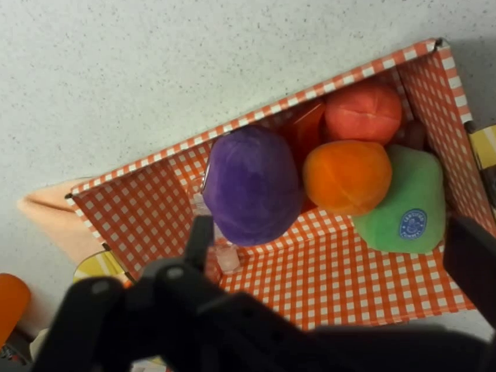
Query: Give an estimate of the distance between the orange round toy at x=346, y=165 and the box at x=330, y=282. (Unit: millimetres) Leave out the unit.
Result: 129
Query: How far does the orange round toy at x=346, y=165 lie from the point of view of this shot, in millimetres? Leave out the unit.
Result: 264
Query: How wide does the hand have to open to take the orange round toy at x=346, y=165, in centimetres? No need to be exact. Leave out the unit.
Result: 6
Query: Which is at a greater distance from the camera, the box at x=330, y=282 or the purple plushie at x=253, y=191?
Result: box
